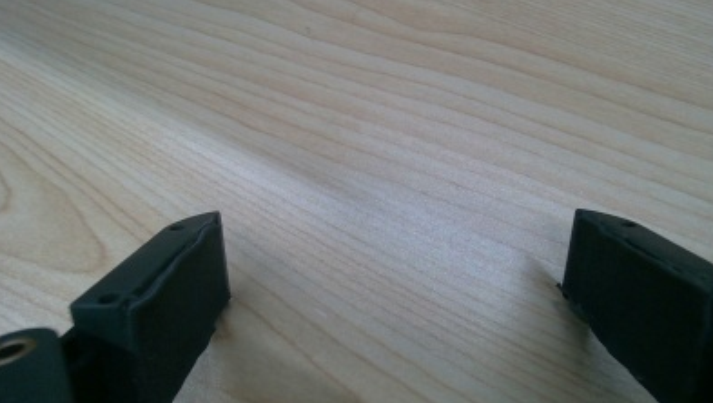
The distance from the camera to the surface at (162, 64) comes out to 14 centimeters.
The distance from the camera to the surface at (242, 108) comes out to 13 centimeters.
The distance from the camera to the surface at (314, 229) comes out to 11 centimeters.
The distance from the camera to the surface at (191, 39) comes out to 15 centimeters.
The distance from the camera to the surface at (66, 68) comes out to 14 centimeters.
